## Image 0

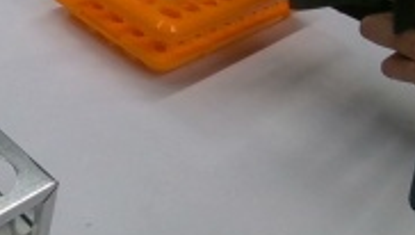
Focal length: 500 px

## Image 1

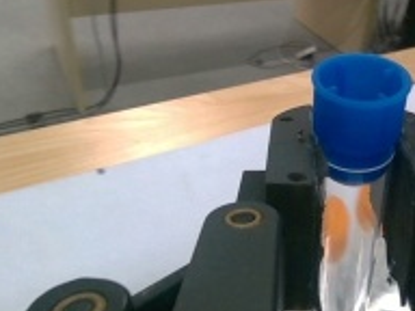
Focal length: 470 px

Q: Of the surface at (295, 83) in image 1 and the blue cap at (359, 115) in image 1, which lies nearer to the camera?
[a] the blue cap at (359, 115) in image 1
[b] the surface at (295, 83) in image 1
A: a
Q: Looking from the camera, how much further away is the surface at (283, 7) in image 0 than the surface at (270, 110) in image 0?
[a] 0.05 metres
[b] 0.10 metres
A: b
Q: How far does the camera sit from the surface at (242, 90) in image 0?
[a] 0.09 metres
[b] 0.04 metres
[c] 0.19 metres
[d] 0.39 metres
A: d
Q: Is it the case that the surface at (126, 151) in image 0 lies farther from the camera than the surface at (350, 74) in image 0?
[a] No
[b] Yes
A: a
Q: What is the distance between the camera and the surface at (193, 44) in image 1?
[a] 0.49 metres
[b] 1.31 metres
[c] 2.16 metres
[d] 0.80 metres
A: c
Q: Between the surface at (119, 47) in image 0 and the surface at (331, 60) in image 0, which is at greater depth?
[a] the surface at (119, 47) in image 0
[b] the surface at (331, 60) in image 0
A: b
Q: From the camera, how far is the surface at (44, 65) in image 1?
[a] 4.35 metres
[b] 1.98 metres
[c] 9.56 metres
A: b
